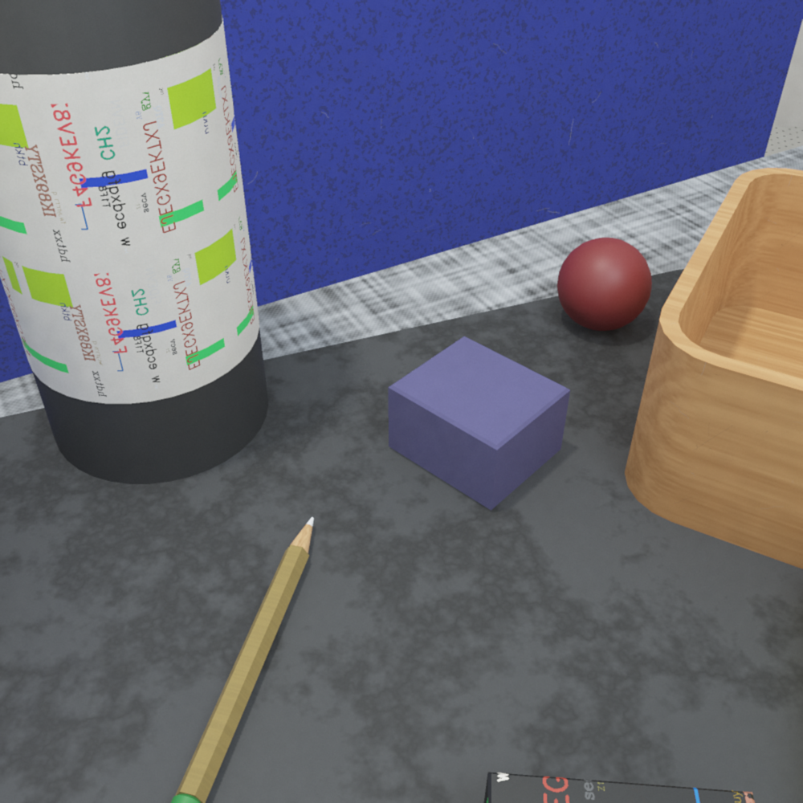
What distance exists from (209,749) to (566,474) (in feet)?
0.546

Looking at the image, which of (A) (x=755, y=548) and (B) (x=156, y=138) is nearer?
(B) (x=156, y=138)

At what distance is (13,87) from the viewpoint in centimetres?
24.0

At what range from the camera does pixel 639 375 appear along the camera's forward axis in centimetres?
38.9

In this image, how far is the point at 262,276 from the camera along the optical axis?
0.813 m

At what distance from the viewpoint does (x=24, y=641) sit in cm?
28.1

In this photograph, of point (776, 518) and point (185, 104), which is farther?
point (776, 518)

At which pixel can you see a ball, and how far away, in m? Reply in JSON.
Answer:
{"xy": [604, 283], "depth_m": 0.386}

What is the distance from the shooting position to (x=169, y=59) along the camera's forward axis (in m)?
0.250

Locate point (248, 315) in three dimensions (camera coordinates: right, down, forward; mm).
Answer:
(-57, -32, 328)

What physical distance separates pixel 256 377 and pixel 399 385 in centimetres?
5.9

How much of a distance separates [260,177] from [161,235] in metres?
0.501

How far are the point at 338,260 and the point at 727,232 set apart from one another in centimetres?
52.9

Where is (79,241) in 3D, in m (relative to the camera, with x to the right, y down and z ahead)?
(-0.099, -0.049, 0.269)

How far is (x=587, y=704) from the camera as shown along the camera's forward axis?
264 mm

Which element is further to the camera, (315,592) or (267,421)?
(267,421)

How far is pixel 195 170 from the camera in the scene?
0.274 m

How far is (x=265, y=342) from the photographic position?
0.408m
